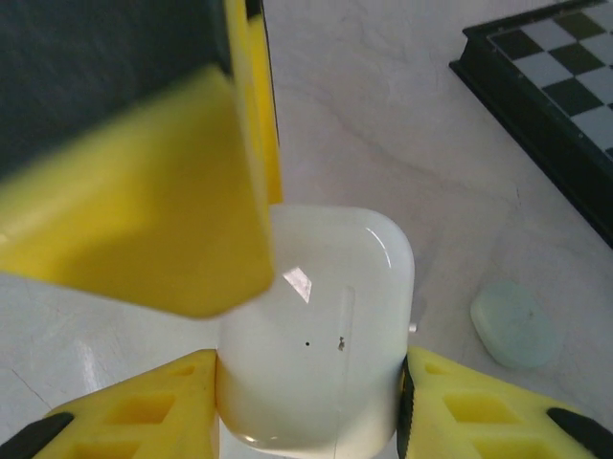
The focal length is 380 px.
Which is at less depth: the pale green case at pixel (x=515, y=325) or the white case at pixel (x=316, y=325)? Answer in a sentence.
Of the pale green case at pixel (x=515, y=325) and the white case at pixel (x=316, y=325), the lower depth value goes to the white case.
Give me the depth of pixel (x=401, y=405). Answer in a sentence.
In camera coordinates, pixel (x=401, y=405) has a depth of 0.090m.
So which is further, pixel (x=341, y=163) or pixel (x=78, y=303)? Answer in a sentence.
For pixel (x=341, y=163) versus pixel (x=78, y=303), the deeper object is pixel (x=341, y=163).
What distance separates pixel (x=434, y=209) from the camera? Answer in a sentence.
Pixel (x=434, y=209) appears at a camera distance of 0.325m.
